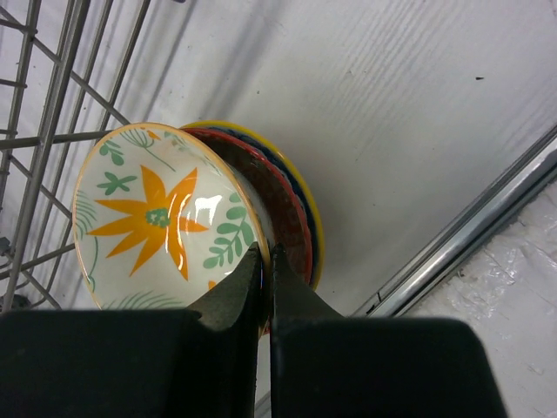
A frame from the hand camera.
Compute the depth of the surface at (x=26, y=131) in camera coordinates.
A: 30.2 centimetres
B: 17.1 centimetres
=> A
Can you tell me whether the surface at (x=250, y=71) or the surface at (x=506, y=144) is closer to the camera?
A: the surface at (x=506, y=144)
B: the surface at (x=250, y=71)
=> A
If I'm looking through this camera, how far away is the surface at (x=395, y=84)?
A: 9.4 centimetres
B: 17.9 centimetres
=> B
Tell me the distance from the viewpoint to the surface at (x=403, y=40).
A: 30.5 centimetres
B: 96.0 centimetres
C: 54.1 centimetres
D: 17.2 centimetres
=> D
